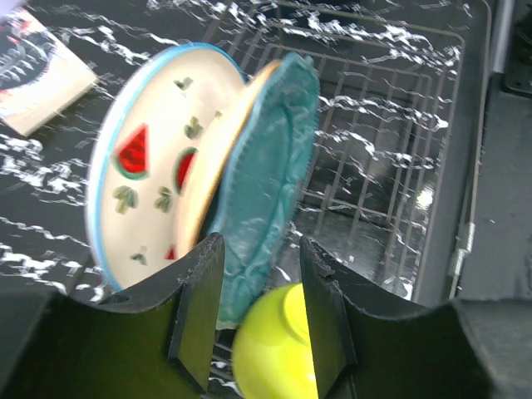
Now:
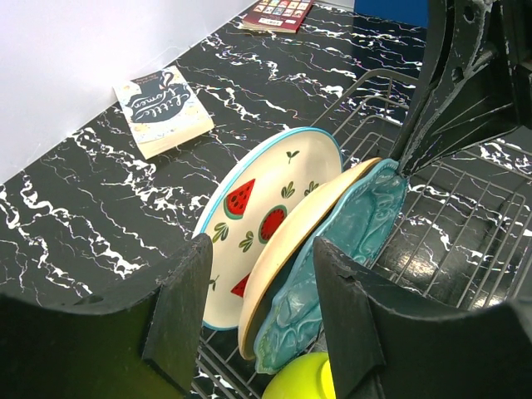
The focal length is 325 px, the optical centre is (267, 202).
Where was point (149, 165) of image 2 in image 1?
[29, 142]
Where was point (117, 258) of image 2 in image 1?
[24, 260]
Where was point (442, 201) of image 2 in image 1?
[359, 109]
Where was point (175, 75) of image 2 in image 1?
[27, 20]
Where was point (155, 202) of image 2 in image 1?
[49, 183]
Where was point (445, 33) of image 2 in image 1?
moved
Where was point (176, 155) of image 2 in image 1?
[61, 123]
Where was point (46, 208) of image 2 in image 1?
out of view
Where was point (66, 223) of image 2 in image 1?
out of view
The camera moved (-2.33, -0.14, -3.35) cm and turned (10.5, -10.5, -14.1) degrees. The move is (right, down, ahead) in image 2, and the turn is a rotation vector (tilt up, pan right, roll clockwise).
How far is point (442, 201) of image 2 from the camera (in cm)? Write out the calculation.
Same point in image 1: (359, 109)
Lens distortion: small
With the camera's turn undone = (359, 109) rotated by (-10.5, 10.5, 14.1) degrees = (437, 199)
Parallax in x = 437 - 442 = -5 px, too small to triangulate
Depth ~ 42.3 cm
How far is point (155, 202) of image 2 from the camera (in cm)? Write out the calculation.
Same point in image 1: (49, 183)
Lens distortion: small
With the camera's turn undone = (49, 183) rotated by (-10.5, 10.5, 14.1) degrees = (130, 201)
Parallax in x = 130 - 155 = -25 px
Pixels from centre = 130 - 267 = -137 px
Depth = (focal length * move right - pixels from centre * move ahead) / parallax = (325 * (-2.33) - (-137) * (-3.35)) / (-25) = (-757.25 - 458.95) / (-25) = -1216.2 / (-25) = 48.6 cm
